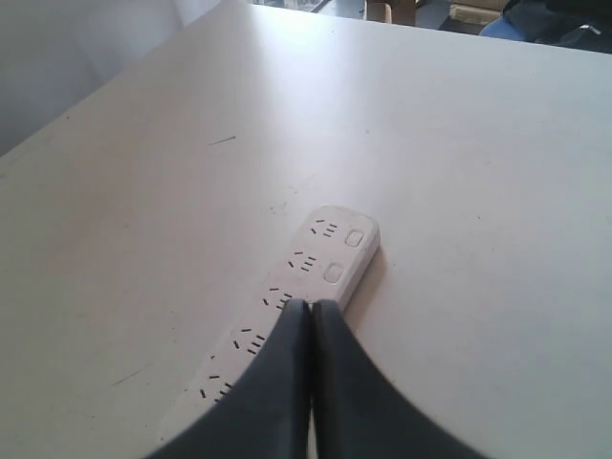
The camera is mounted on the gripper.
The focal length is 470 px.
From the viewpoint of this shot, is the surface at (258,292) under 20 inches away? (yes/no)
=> yes
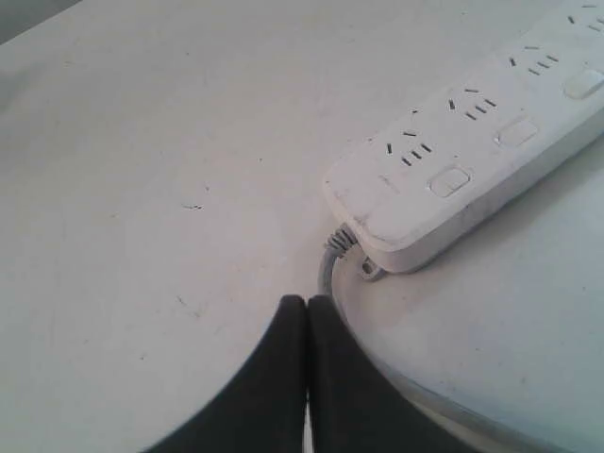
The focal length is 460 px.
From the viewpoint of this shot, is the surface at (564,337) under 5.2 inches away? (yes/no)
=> no
